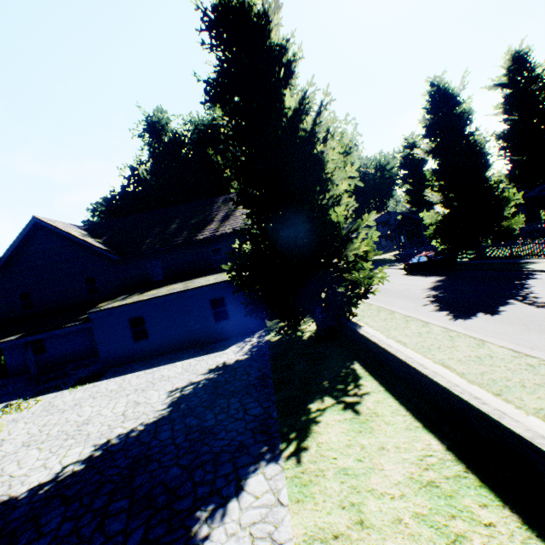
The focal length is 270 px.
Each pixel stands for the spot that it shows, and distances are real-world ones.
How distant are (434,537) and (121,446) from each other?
7220 mm

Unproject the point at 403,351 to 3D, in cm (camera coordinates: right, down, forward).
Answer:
(334, 201, 696)

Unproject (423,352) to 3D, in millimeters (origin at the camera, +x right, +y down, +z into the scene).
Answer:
(4585, 2441, 8266)

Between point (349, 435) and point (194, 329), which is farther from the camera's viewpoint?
point (194, 329)

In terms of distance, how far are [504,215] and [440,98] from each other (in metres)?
10.7

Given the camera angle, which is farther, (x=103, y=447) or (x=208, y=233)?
(x=208, y=233)

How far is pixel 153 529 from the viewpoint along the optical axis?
4461mm

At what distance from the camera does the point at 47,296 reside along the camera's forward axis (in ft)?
68.9

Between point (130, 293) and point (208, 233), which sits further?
point (208, 233)

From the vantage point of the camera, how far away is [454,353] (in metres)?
7.77

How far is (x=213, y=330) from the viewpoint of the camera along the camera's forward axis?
16.8 meters

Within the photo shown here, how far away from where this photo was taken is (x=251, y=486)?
4863mm

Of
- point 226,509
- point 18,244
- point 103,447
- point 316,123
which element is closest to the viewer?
point 226,509

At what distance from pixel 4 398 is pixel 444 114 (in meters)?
36.7

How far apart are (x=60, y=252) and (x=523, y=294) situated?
94.5 feet

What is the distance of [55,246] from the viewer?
21.0m

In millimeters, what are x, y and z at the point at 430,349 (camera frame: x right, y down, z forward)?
(4864, 2373, 8391)

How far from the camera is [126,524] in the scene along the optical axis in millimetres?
4688

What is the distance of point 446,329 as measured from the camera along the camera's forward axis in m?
9.62

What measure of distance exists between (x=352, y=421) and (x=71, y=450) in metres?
7.67

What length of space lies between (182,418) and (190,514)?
3576 millimetres

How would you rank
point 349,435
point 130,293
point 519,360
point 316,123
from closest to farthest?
point 349,435, point 519,360, point 316,123, point 130,293

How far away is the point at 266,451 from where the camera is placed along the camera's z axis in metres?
5.68
